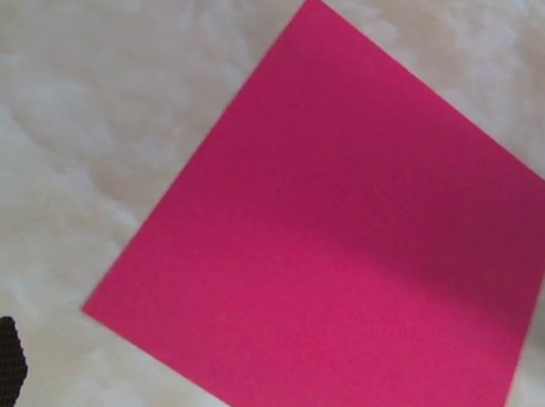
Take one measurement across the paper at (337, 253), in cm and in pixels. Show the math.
True size ≈ 18.8 cm
Opposite edges: (197, 152), (511, 377)
Size in pixels = √((511 - 197)² + (377 - 152)²) = 386 px
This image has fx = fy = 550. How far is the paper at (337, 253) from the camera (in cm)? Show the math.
Distance from the camera = focal length × true size / size in pixels = 550 × 18.8 / 386 = 26.8 cm
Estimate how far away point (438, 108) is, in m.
0.300
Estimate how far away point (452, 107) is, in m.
0.304
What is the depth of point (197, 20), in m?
0.257
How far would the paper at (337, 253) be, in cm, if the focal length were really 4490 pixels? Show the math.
Distance from the camera = focal length × true size / size in pixels = 4490 × 18.8 / 386 = 218.7 cm
